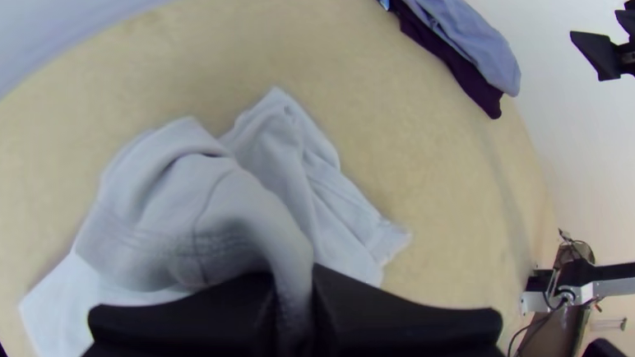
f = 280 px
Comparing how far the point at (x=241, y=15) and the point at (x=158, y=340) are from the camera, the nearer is the point at (x=158, y=340).
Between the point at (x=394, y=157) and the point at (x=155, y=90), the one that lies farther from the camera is the point at (x=394, y=157).
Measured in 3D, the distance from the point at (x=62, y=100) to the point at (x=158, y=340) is 27.0 cm.
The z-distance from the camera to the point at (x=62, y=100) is 17.4 cm.
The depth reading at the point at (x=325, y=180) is 24.5 cm.
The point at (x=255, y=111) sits 24.6 cm from the camera.
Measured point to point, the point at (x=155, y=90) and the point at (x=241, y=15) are 13.1 cm apart.
